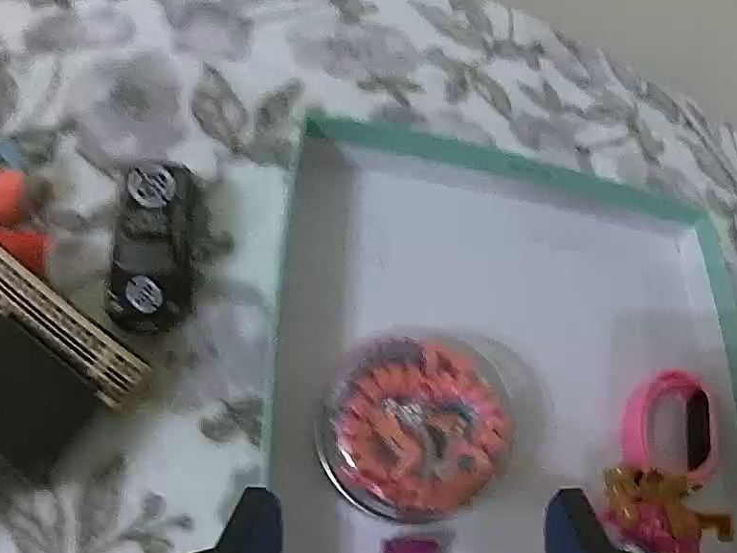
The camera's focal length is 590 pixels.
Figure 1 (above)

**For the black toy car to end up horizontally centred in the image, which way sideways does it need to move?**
Right

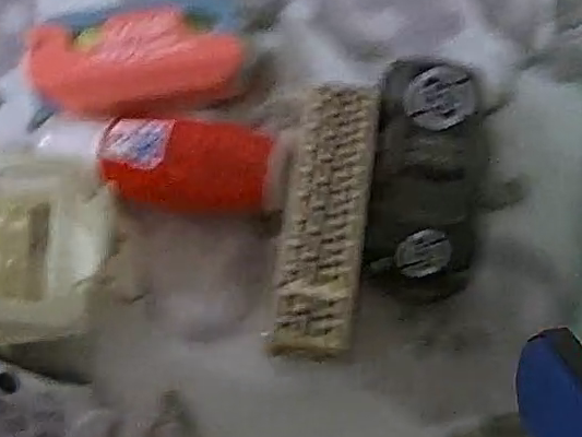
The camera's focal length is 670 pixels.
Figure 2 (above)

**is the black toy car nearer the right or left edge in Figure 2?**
Right

